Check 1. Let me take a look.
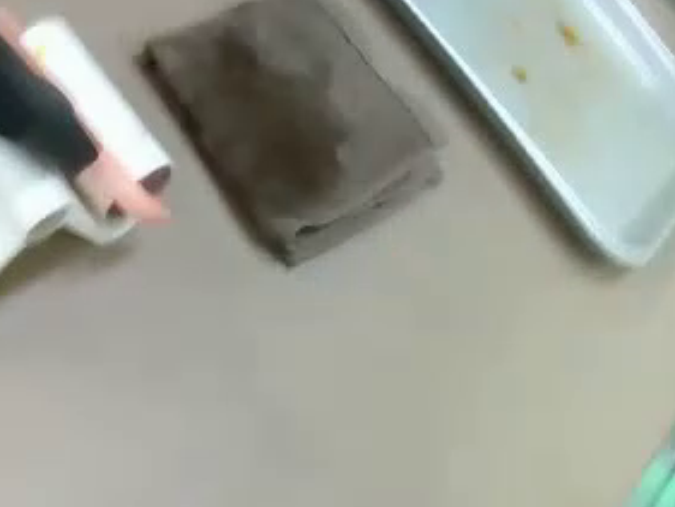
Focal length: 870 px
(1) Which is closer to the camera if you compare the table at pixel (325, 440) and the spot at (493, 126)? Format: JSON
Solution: {"value": "table at pixel (325, 440)"}
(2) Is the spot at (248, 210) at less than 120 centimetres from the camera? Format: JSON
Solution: {"value": true}
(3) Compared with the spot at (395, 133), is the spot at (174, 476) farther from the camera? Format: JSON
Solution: {"value": false}
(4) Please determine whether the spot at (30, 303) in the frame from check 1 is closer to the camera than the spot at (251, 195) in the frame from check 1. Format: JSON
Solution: {"value": true}
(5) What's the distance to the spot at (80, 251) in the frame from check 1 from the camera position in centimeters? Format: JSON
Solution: {"value_cm": 44.9}
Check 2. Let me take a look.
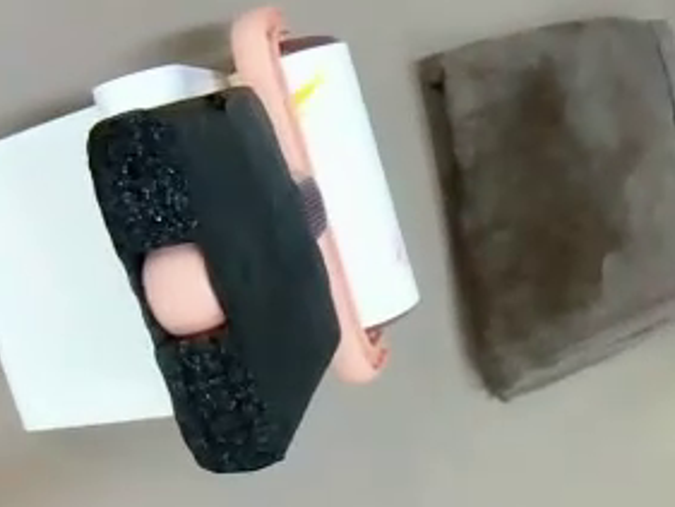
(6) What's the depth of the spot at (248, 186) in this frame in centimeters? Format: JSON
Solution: {"value_cm": 20.8}
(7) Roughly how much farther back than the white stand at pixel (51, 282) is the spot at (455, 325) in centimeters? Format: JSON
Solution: {"value_cm": 11.6}
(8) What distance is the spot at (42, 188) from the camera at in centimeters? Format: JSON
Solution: {"value_cm": 27.4}
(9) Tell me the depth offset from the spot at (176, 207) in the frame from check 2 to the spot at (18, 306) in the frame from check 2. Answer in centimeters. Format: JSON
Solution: {"value_cm": 11.4}
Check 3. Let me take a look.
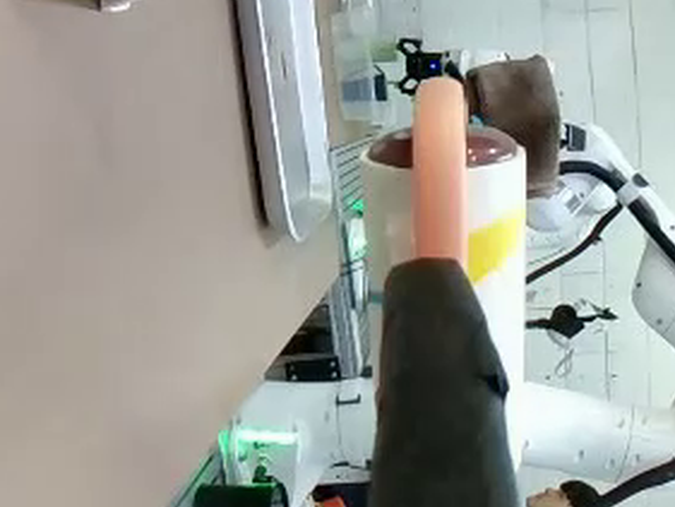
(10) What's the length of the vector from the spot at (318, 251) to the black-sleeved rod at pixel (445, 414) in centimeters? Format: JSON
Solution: {"value_cm": 101.6}
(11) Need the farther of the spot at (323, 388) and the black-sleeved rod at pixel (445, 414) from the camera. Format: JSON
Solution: {"value": "spot at (323, 388)"}
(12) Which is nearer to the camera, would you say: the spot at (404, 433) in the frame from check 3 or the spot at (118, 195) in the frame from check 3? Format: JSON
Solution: {"value": "spot at (404, 433) in the frame from check 3"}
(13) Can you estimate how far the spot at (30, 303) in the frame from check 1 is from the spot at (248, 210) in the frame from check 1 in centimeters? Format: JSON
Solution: {"value_cm": 14.7}
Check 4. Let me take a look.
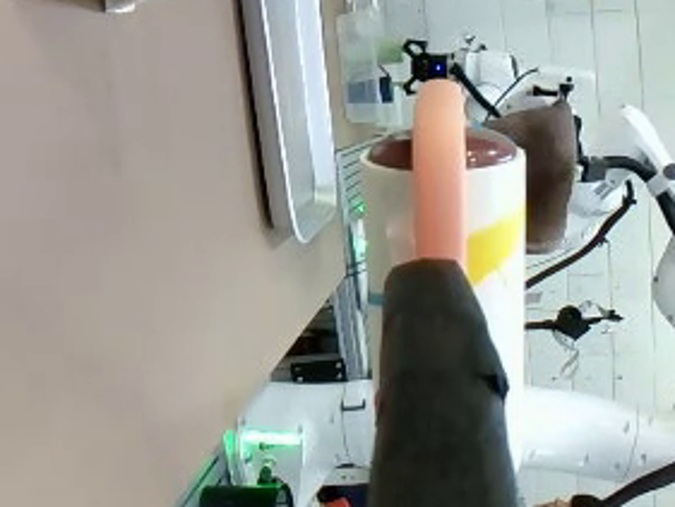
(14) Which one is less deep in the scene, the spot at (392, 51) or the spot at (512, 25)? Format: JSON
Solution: {"value": "spot at (392, 51)"}
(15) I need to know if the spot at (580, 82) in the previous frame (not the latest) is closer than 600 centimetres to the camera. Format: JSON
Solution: {"value": true}
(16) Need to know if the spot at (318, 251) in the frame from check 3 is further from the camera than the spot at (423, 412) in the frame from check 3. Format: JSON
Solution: {"value": true}
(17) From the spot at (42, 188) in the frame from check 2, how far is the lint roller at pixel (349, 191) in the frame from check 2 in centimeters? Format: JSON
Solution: {"value_cm": 10.5}
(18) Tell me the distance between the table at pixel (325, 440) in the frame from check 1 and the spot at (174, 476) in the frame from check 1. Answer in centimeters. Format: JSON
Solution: {"value_cm": 9.2}
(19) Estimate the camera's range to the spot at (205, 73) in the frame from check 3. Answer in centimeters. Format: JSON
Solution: {"value_cm": 73.8}
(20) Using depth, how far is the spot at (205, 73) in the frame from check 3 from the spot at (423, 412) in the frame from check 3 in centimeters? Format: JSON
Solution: {"value_cm": 66.1}
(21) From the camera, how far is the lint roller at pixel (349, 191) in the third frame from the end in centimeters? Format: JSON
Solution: {"value_cm": 30.5}
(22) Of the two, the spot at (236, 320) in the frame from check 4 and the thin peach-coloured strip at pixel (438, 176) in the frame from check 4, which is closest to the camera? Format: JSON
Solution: {"value": "thin peach-coloured strip at pixel (438, 176) in the frame from check 4"}
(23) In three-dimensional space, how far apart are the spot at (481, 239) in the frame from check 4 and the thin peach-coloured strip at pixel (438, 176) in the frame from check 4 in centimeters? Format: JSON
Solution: {"value_cm": 2.9}
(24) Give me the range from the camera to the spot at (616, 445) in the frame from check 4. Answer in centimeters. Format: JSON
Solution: {"value_cm": 106.9}
